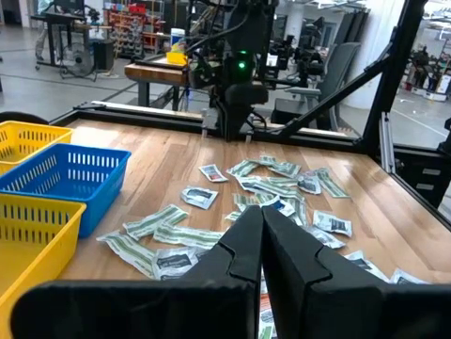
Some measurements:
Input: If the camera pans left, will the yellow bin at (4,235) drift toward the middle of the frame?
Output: Yes
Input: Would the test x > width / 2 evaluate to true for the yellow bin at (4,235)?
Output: No
